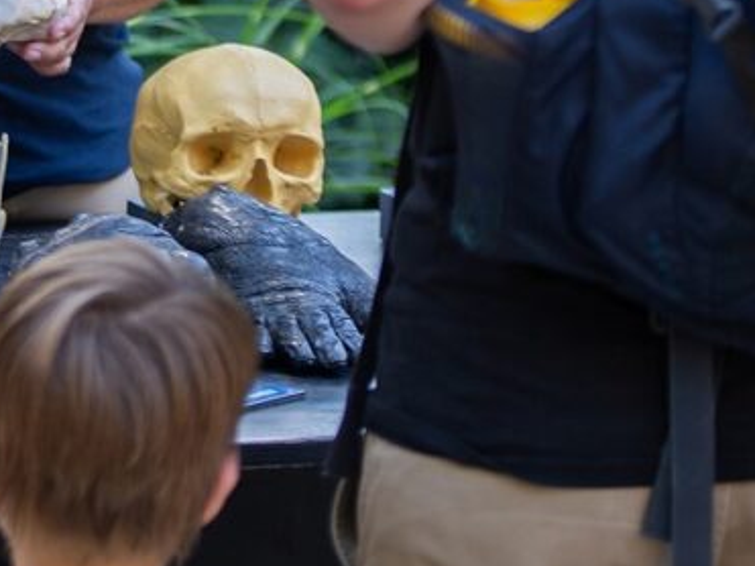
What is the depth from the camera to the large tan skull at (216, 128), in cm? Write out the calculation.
Edges: (130, 136), (324, 137)
True span across the view ≈ 25.7 cm
Apparent span = √((324 − 130)² + (137 − 136)²) = 194 px
Focal length ≈ 2990 px
Depth = focal length × true span ÷ apparent span = 2990 × 25.7 ÷ 194 = 396.1 cm
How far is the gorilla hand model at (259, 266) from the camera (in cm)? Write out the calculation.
Edges: (207, 191), (347, 373)
True span across the view ≈ 27.0 cm
Apparent span = √((347 − 207)² + (373 − 191)²) = 230 px
Depth = focal length × true span ÷ apparent span = 2990 × 27.0 ÷ 230 = 351.0 cm
